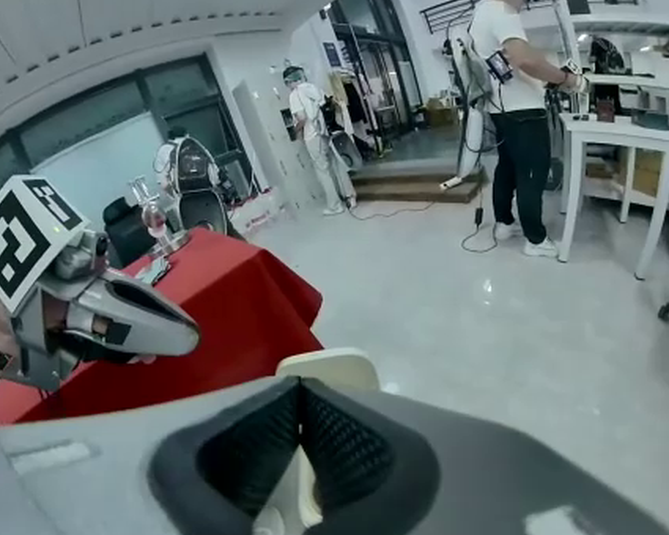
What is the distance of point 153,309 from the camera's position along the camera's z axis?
18.5 centimetres

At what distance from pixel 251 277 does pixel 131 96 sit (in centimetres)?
343.9

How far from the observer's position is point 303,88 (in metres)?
2.213

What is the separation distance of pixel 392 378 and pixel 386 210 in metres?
1.898

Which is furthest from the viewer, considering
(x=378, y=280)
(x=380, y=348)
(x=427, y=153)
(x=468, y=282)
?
(x=427, y=153)

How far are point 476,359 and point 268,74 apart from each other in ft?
10.926

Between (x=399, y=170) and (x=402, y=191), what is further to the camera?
(x=399, y=170)

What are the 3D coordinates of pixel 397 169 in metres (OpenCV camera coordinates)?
(0.845, -1.276, 2.995)

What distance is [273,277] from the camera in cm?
42.4

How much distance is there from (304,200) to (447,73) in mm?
6659

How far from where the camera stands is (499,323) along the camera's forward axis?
1.027 m

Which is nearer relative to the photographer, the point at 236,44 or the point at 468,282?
the point at 468,282

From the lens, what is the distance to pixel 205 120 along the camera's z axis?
8.473 feet

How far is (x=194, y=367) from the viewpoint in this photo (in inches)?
13.63

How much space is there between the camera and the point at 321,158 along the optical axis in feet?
8.096

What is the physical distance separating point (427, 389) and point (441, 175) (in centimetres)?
230.2

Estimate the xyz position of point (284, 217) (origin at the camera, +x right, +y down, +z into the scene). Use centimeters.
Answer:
(-67.6, -67.9, 315.0)

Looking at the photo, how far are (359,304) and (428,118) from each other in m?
6.542

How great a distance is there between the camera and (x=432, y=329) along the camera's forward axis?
1128mm

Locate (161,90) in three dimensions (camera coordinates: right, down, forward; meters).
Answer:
(-2.111, -2.273, 2.097)

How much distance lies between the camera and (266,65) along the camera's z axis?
2631 mm

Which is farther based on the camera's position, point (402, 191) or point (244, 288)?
point (402, 191)

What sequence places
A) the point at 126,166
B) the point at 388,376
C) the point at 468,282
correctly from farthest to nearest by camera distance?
the point at 126,166 → the point at 468,282 → the point at 388,376
